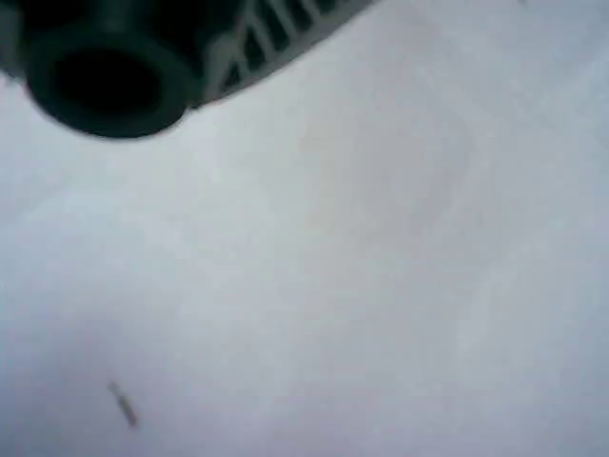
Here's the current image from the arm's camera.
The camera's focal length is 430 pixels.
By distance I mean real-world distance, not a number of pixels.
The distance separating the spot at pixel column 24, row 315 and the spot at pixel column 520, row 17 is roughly 26.4 centimetres.
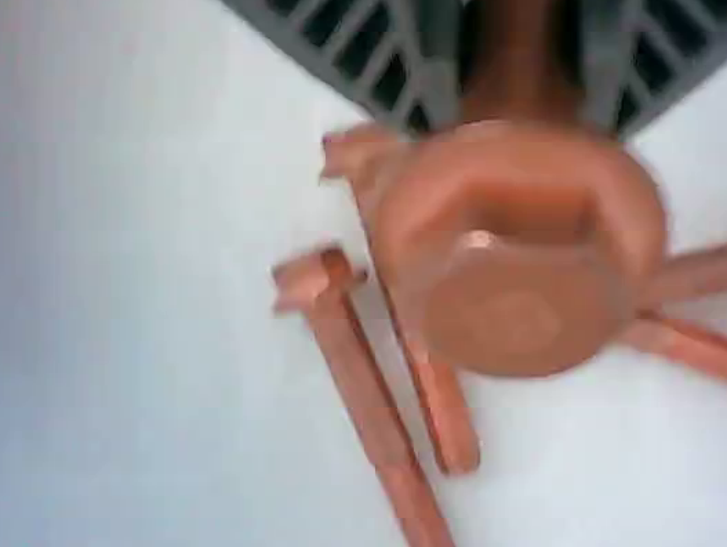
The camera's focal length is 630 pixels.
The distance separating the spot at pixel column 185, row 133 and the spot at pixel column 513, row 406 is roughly 17.7 centimetres.
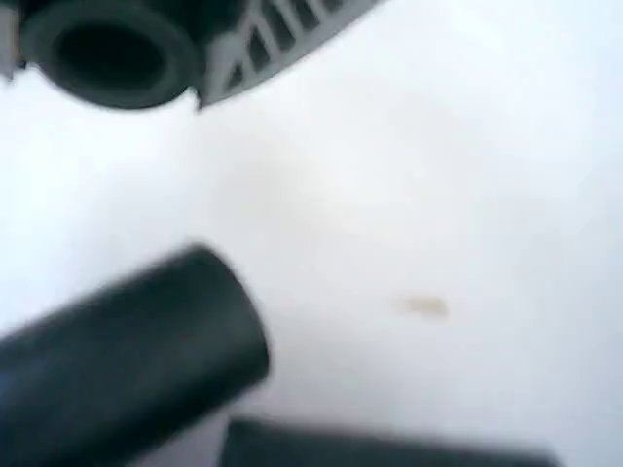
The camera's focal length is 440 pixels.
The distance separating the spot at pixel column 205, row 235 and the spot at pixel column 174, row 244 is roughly 1.3 centimetres.
